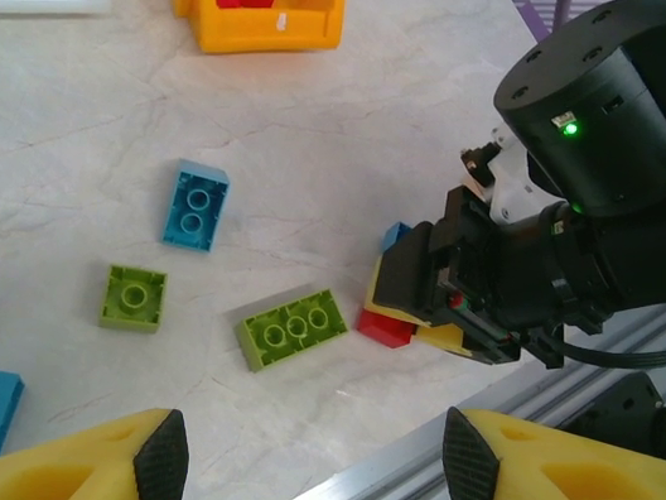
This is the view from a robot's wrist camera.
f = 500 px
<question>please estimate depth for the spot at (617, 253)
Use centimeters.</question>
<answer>21.1 centimeters.</answer>
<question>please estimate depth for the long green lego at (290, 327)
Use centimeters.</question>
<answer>31.4 centimeters.</answer>
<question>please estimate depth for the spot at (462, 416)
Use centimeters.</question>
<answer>8.5 centimeters.</answer>
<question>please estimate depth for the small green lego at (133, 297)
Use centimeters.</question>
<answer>27.3 centimeters.</answer>
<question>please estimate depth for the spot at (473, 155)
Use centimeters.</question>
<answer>32.5 centimeters.</answer>
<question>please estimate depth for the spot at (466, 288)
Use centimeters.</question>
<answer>24.5 centimeters.</answer>
